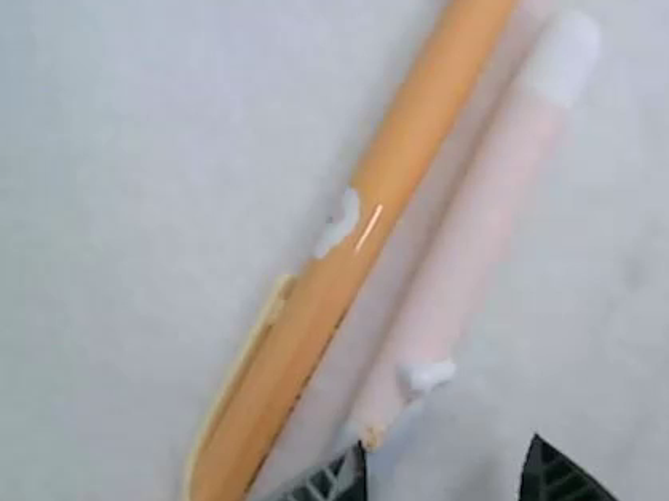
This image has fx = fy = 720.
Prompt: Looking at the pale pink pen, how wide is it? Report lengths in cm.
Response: 1.3

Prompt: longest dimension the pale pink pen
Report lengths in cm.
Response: 9.2

